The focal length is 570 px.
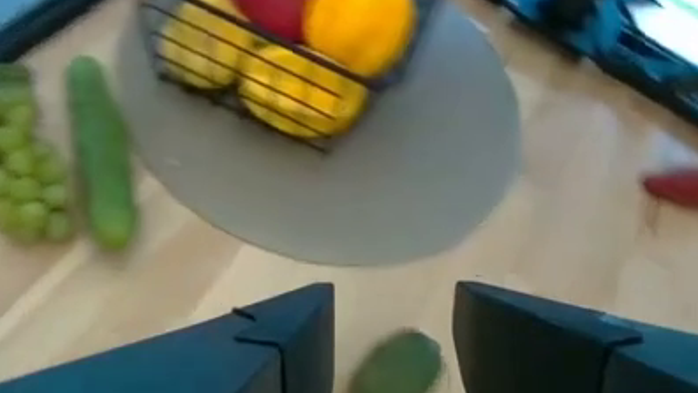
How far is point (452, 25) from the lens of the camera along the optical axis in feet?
2.11

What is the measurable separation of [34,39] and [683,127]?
2.224ft

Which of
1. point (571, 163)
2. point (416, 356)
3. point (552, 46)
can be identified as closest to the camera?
point (416, 356)

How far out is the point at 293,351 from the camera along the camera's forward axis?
70 mm

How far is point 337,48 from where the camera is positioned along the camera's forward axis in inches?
17.51

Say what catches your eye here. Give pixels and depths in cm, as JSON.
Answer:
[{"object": "avocado", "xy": [392, 376], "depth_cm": 37.5}]

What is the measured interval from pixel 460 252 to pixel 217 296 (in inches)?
8.17

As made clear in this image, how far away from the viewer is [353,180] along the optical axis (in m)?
0.49

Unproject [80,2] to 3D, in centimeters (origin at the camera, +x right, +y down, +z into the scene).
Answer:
(-23.9, -17.2, 50.8)

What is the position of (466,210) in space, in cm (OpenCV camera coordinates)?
(10.4, 1.3, 51.1)

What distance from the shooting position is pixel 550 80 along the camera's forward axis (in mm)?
645

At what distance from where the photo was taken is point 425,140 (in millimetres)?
541

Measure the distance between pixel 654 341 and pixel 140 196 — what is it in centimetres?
41.7

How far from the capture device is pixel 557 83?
2.112 feet

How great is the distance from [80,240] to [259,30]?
0.20 meters

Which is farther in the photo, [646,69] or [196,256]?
[646,69]

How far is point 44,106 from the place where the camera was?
452mm

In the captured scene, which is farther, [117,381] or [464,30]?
[464,30]
